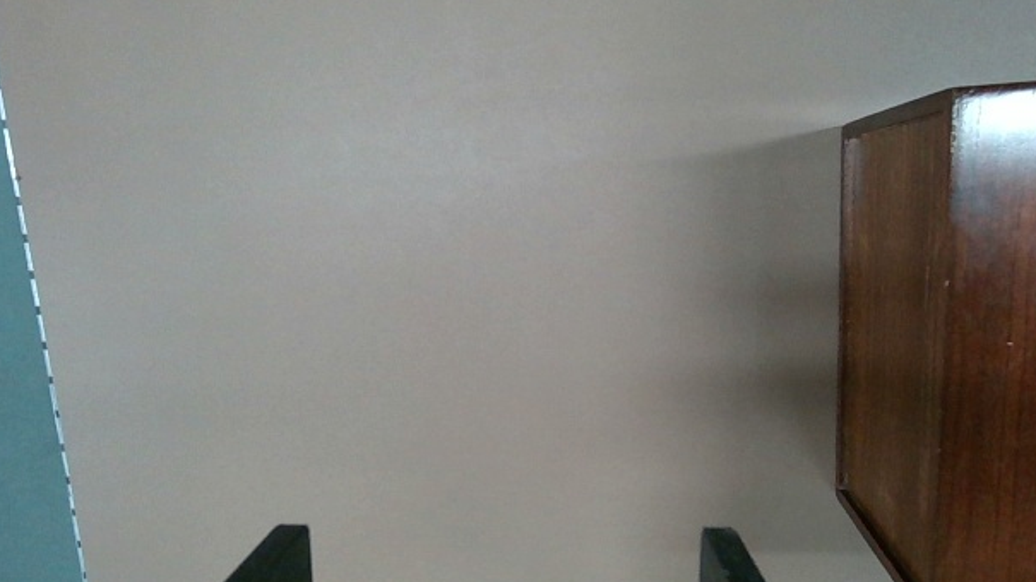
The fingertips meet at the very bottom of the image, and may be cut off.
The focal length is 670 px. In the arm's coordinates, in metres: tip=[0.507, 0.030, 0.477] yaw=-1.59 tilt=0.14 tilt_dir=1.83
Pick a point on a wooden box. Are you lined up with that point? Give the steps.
Wooden box: pixel (964, 180)
Going straight down, the gripper lands at: (605, 312)
Gap right in the picture ≈ 0.220 m
Gap up in the picture ≈ 0.105 m
Picture right, in the arm's axes = (cos(yaw), sin(yaw)) = (cos(-1.59), sin(-1.59)) = (-0.019, -1.000)
Picture up, in the arm's axes = (-sin(yaw), cos(yaw)) = (1.000, -0.019)
Move = gap right × picture right + gap up × picture up = 0.220 × (-0.019, -1.000) + 0.105 × (1.000, -0.019) = (0.101, -0.222) m
Goal = tip + move = (0.507, 0.030) + (0.101, -0.222) = (0.608, -0.192) m
Length of the move = √(0.101² + (-0.222)²) = 0.244 m
Lined up (within 0.02 m)? 0.244 ≥ 0.02, so no
